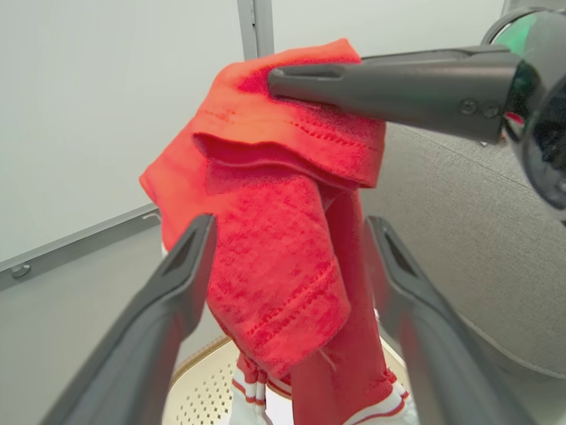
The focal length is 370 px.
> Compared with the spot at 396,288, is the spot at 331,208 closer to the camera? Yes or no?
no
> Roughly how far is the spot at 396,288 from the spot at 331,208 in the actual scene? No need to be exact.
approximately 7 cm
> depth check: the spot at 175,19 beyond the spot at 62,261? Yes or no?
no
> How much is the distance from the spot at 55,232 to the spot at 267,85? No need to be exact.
approximately 77 cm
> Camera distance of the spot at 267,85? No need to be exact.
approximately 14 cm
